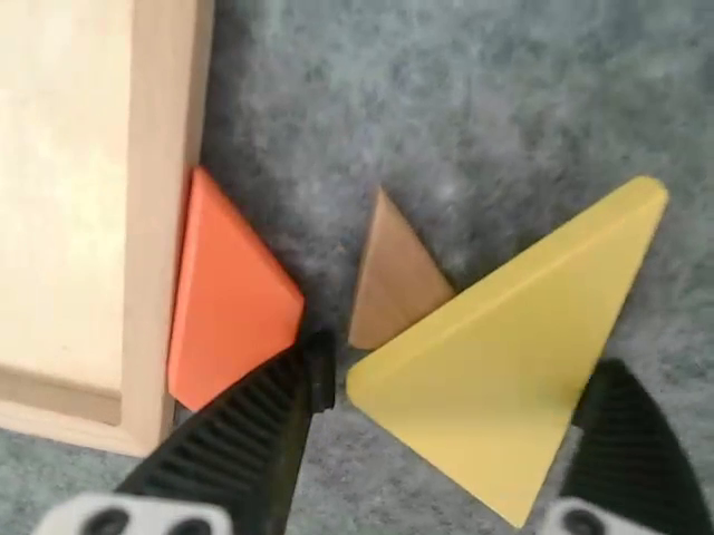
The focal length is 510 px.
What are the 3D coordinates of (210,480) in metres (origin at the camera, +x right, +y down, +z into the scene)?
(-0.023, 0.035, 0.082)

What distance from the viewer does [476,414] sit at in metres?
0.113

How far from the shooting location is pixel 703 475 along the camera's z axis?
0.446 ft

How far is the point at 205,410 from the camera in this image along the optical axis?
0.095m

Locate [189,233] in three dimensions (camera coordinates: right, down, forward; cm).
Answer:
(-3.2, -0.5, 9.9)

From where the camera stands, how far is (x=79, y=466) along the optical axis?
0.147 metres

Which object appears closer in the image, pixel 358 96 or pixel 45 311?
pixel 358 96

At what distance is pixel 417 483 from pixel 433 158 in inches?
3.61

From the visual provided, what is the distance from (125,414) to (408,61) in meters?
0.102

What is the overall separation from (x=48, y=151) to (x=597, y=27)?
10.2 centimetres

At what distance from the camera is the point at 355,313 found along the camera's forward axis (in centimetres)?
11.1

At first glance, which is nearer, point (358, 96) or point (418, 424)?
point (358, 96)

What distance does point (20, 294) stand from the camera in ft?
0.373

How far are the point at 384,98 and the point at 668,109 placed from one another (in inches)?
2.03

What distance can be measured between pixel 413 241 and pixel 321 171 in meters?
0.023

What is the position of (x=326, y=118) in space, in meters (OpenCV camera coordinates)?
(-0.005, -0.027, 0.096)

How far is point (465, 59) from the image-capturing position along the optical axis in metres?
0.090

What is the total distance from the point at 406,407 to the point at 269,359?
3.2cm

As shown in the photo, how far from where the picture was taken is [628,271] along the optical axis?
0.311 feet

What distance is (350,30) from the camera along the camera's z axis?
0.089m
